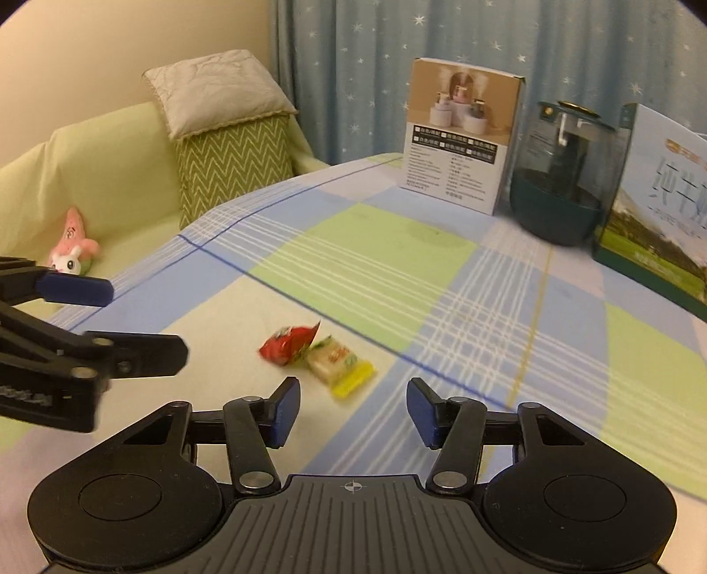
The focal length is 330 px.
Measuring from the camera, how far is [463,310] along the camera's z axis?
240 millimetres

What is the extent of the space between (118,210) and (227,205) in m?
0.845

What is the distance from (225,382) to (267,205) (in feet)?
0.802

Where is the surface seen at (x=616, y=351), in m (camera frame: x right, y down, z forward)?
(0.215, 0.038, 0.206)

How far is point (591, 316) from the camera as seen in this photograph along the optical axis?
0.238m

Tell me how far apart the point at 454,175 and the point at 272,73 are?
47.33 inches

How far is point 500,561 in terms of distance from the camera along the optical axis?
3.5 cm

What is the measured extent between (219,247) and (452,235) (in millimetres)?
234

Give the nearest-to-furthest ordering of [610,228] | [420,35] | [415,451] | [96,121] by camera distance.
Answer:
[415,451] → [610,228] → [420,35] → [96,121]

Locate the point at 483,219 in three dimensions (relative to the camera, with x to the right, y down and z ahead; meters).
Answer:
(0.156, -0.104, 0.369)

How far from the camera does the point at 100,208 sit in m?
0.830

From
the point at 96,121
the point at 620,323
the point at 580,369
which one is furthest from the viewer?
the point at 96,121

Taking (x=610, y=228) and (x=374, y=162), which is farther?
(x=374, y=162)

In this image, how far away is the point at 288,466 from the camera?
149 mm

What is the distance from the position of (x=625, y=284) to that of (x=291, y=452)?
1.226ft

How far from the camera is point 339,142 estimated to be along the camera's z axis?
107.0cm

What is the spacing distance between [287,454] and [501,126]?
1.250ft

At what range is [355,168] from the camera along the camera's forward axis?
1.608 ft

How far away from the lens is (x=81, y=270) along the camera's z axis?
80.9 centimetres

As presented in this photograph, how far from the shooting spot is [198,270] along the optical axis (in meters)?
0.271

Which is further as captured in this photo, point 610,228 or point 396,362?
point 610,228

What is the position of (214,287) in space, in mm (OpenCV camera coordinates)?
(-112, -15, 254)

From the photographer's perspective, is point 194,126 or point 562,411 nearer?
point 562,411
